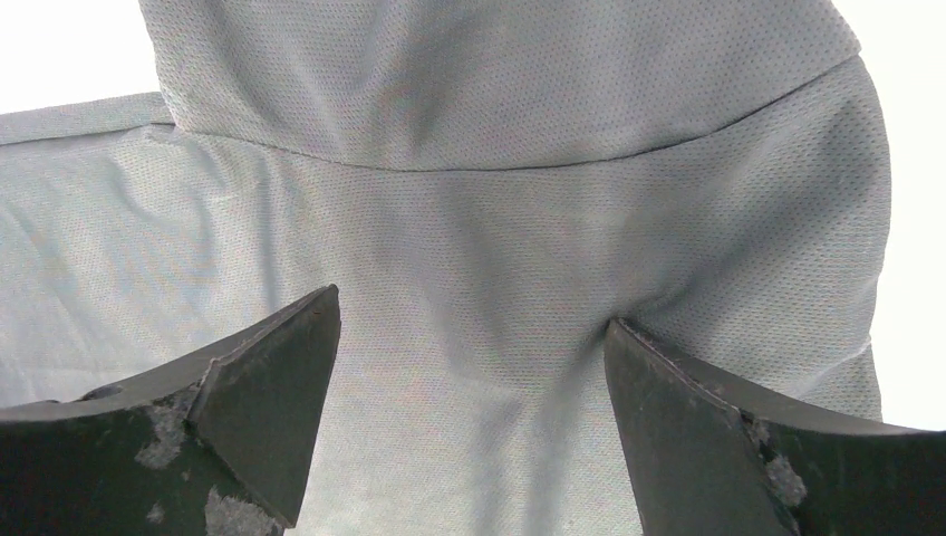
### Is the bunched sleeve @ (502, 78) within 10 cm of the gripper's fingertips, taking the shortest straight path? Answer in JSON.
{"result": true}

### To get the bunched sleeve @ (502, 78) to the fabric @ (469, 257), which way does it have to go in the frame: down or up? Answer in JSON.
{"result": "down"}

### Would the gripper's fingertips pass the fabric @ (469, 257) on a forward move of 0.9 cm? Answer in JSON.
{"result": false}

